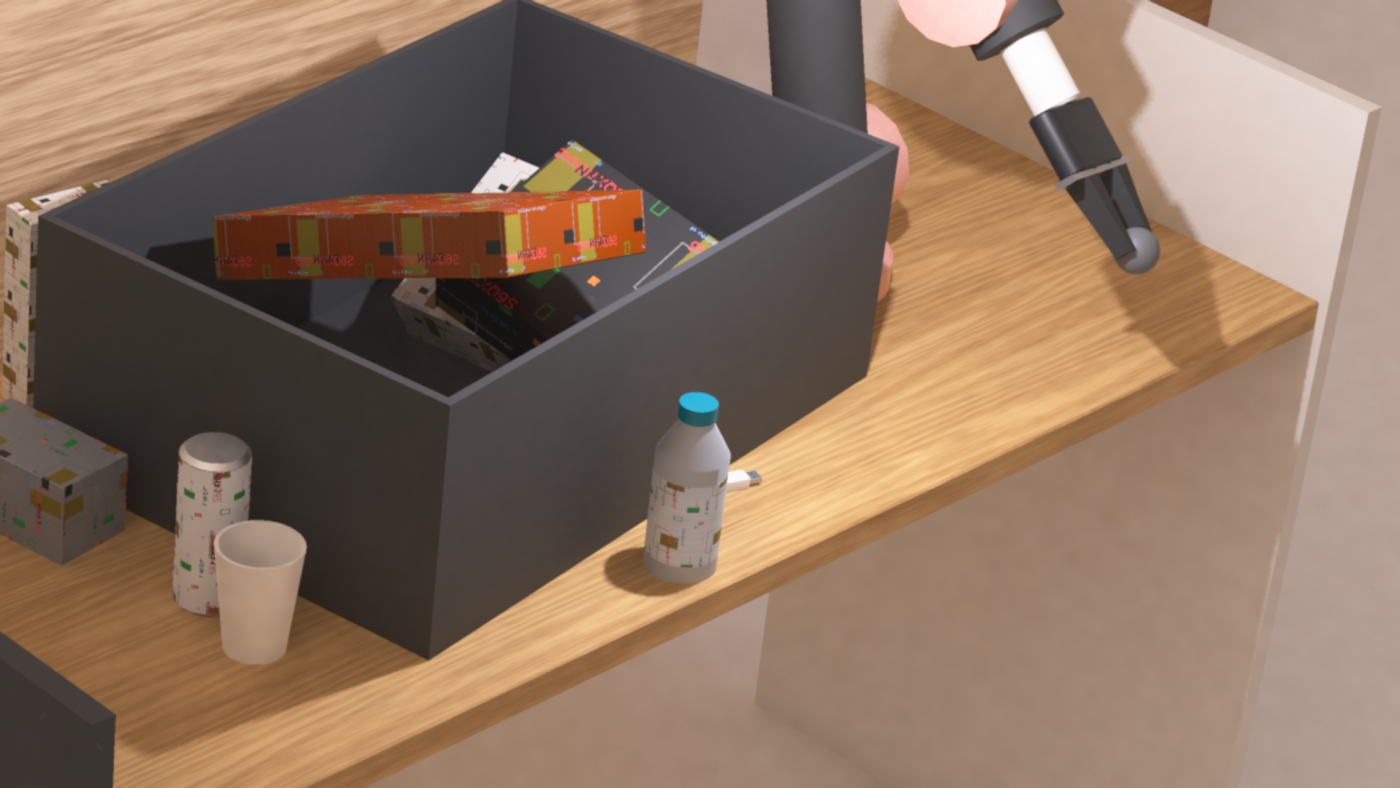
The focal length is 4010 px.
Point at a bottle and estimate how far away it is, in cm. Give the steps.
Pixel: (687, 495)
Endpoints: (676, 582), (700, 393)
Span in pixels = √((700 − 676)² + (582 − 393)²) = 191 px
Actual span ≈ 15.3 cm
Distance from the camera = focal length × actual span / span in pixels = 4010 × 15.3 / 191 = 321.2 cm
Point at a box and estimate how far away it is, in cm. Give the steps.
Pixel: (57, 485)
Endpoints: (63, 564), (64, 424)
Span in pixels = √((64 − 63)² + (564 − 424)²) = 140 px
Actual span ≈ 11.2 cm
Distance from the camera = focal length × actual span / span in pixels = 4010 × 11.2 / 140 = 320.8 cm
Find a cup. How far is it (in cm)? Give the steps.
Pixel: (257, 588)
Endpoints: (260, 520), (260, 664)
Span in pixels = 664 − 520 = 144 px
Actual span ≈ 10.6 cm
Distance from the camera = focal length × actual span / span in pixels = 4010 × 10.6 / 144 = 295.2 cm
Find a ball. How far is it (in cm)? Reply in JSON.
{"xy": [1141, 253], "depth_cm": 335.1}
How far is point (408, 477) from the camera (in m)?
2.921
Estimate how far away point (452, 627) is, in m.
2.990
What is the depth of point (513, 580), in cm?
304.0
